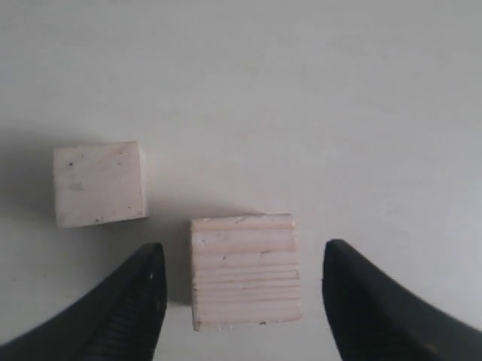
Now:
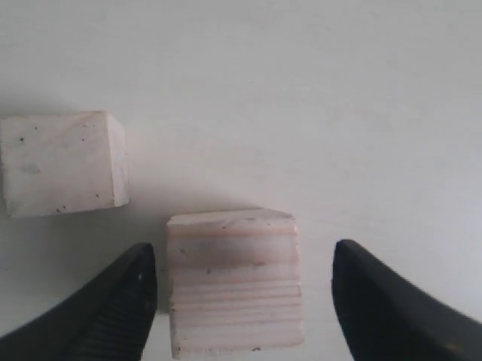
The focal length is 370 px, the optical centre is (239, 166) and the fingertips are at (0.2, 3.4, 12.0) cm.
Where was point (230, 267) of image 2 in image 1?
[241, 254]
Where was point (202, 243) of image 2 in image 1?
[219, 234]
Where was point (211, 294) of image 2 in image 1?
[226, 276]
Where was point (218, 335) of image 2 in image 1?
[231, 310]
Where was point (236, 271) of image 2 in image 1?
[247, 258]
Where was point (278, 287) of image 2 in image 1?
[280, 271]
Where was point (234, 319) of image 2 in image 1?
[244, 297]
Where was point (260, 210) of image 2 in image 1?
[263, 214]
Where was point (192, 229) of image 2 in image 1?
[211, 223]
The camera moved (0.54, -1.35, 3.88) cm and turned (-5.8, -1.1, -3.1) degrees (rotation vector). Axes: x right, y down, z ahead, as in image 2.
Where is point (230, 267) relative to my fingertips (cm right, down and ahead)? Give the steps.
In image 1: (241, 254)
Lens distortion: small
Corrected for the turn = (241, 254) rotated by (5.8, 1.1, 3.1) degrees = (244, 215)
Parallax in y = 215 - 267 = -52 px
Pixels from centre = 215 - 166 = 49 px
Depth = (focal length · move down - pixels from centre · move ahead) / parallax = (370 · (-1.35) - 49 · 3.88) / (-52) = (-499.5 - 190.12) / (-52) = -689.62 / (-52) = 13.3 cm
Right of the camera = (x - centre x) · depth / focal length = (230 - 239) · 13.3 / 370 = -0.3 cm
Down from the camera = (y - centre y) · depth / focal length = (267 - 166) · 13.3 / 370 = 3.6 cm
Offset = (right, down, depth) - fingertips = (-0.3, 3.6, 13.3) - (0.2, 3.4, 12.0) = (-0.5, 0.2, 1.3) cm
Is that point where the fingertips would close? maybe
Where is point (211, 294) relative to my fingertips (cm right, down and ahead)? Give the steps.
In image 1: (226, 276)
Lens distortion: small
Corrected for the turn = (226, 276) rotated by (5.8, 1.1, 3.1) degrees = (229, 236)
Parallax in y = 236 - 294 = -58 px
Pixels from centre = 236 - 166 = 70 px
Depth = (focal length · move down - pixels from centre · move ahead) / parallax = (370 · (-1.35) - 70 · 3.88) / (-58) = (-499.5 - 271.6) / (-58) = -771.1 / (-58) = 13.3 cm
Right of the camera = (x - centre x) · depth / focal length = (211 - 239) · 13.3 / 370 = -1.0 cm
Down from the camera = (y - centre y) · depth / focal length = (294 - 166) · 13.3 / 370 = 4.6 cm
Offset = (right, down, depth) - fingertips = (-1.0, 4.6, 13.3) - (0.2, 3.4, 12.0) = (-1.2, 1.2, 1.3) cm
Is that point where the fingertips would close? maybe
